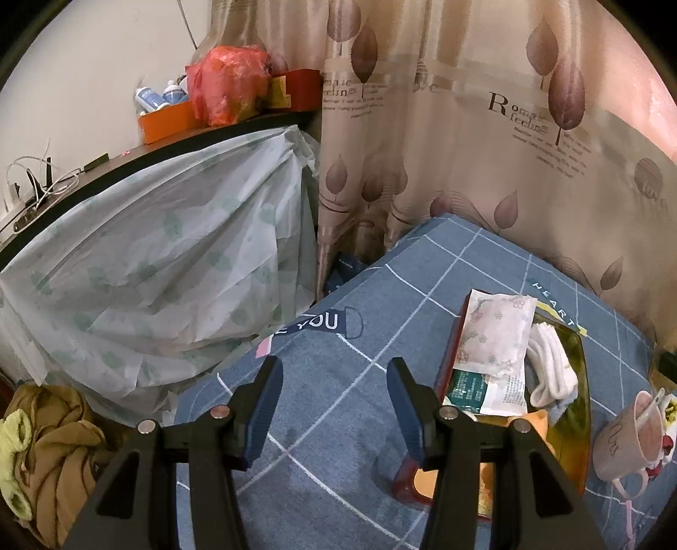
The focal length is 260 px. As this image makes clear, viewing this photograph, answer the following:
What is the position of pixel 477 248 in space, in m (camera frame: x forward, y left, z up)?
(0.427, -0.268, 0.080)

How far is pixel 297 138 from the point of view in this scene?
1.989 feet

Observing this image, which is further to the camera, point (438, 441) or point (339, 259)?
point (339, 259)

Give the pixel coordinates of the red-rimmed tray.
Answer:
(582, 423)

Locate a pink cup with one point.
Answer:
(626, 436)

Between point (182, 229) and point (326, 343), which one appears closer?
point (326, 343)

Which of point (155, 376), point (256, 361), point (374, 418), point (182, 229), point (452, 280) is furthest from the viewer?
point (155, 376)

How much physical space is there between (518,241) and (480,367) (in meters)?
0.385

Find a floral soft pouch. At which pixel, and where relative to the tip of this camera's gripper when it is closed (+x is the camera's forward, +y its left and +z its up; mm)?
[493,334], offset (89, -158, -8)

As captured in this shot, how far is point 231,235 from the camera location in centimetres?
58.9

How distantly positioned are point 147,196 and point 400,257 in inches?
19.51

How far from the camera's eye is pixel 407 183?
510mm

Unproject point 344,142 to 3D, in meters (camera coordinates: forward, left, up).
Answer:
(0.487, -0.023, 0.315)

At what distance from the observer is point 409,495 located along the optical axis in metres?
0.134

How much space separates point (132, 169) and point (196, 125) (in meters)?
0.295

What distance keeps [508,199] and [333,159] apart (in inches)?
14.99

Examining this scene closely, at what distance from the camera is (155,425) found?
0.061 metres

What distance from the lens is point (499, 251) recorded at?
1.395 ft

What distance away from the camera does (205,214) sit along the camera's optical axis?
1.700 ft

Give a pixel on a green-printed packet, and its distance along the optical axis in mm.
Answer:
(470, 389), 208 mm

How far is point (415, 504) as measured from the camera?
0.149 meters

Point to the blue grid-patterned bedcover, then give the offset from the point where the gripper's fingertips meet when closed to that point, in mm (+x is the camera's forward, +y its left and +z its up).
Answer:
[317,444], offset (65, 13, -97)
